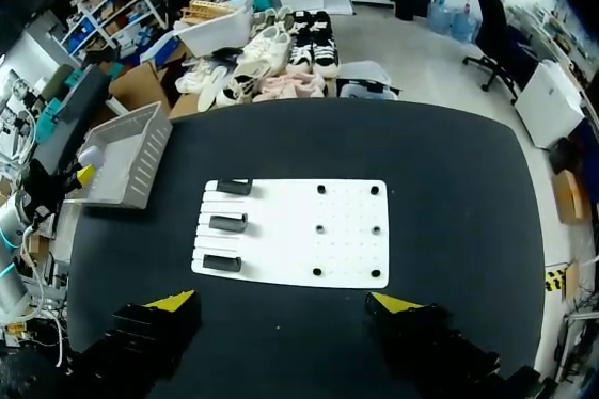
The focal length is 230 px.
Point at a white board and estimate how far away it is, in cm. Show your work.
Pixel: (303, 232)
Opposite edges: (289, 179), (289, 284)
Size in pixels = 284 - 179 = 105 px
Actual size ≈ 15.8 cm
Distance = focal length · actual size / size in pixels = 230 · 15.8 / 105 = 34.6 cm
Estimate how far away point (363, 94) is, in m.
1.047
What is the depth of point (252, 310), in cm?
30.7
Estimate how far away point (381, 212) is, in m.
0.306
